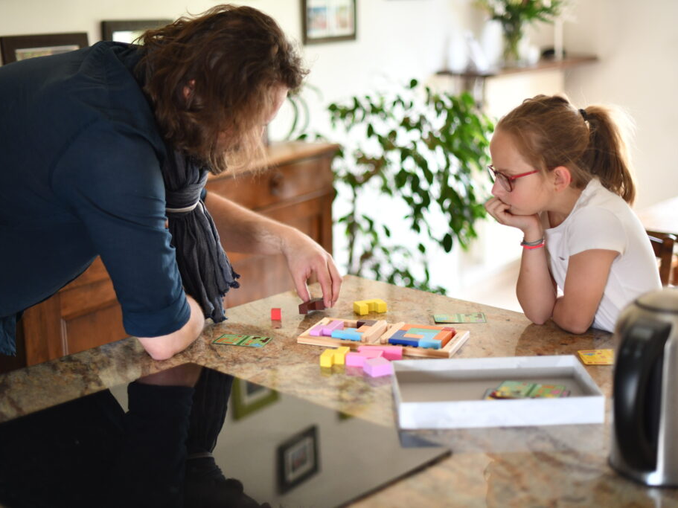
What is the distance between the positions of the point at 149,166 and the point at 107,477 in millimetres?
505

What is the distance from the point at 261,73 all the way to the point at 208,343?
0.53 meters

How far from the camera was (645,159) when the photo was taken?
4.98m

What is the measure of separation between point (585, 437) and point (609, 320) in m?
0.53

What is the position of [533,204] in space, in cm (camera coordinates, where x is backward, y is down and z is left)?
(-174, -11, -44)

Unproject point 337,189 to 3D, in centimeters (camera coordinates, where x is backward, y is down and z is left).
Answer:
(-378, -32, 1)

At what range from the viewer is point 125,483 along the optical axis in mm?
1045

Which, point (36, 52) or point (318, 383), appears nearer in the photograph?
point (318, 383)

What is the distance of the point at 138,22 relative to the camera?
291 cm

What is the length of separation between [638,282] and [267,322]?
78cm

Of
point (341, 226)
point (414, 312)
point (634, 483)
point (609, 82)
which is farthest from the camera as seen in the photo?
point (609, 82)

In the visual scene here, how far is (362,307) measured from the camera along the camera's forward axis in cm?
164

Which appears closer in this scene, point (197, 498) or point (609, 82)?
point (197, 498)

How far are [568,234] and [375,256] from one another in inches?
83.0

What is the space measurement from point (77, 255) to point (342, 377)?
60 centimetres

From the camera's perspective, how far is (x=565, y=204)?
1773mm

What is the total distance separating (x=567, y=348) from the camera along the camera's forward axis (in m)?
1.46

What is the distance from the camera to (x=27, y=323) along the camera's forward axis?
2.21 metres

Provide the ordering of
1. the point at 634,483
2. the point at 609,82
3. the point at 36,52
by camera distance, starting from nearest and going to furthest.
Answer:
1. the point at 634,483
2. the point at 36,52
3. the point at 609,82

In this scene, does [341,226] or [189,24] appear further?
[341,226]

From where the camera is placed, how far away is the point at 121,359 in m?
1.47

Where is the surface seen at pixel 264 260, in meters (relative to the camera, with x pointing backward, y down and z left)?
(-3.02, 0.03, 0.29)

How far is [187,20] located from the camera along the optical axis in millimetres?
1459
